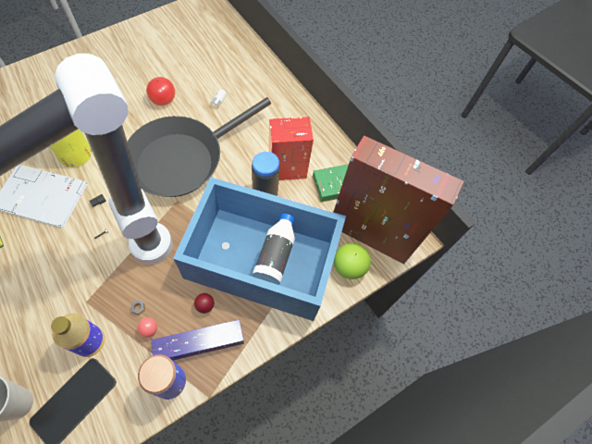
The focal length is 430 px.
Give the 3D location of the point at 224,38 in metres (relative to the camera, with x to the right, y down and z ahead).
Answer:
(-0.218, -0.557, 1.277)

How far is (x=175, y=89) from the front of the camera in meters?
1.18

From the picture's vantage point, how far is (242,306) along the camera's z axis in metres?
0.91

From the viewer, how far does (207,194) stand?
89.0cm

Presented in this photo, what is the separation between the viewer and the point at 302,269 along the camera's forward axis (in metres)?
0.96

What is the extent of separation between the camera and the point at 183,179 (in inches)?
40.93

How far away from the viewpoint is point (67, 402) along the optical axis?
2.599 feet

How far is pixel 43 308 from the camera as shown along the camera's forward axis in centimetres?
87.6

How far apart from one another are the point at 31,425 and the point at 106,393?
0.14 m

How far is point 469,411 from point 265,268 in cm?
40.7

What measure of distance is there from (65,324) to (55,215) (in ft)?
1.14

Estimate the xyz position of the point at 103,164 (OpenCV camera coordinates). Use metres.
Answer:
(-0.296, -0.089, 0.633)

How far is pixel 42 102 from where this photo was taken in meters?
0.53

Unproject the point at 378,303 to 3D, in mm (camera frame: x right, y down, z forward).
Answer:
(288, 287, 1518)

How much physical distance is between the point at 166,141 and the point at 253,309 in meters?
0.50

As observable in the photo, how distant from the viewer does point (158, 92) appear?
1088mm
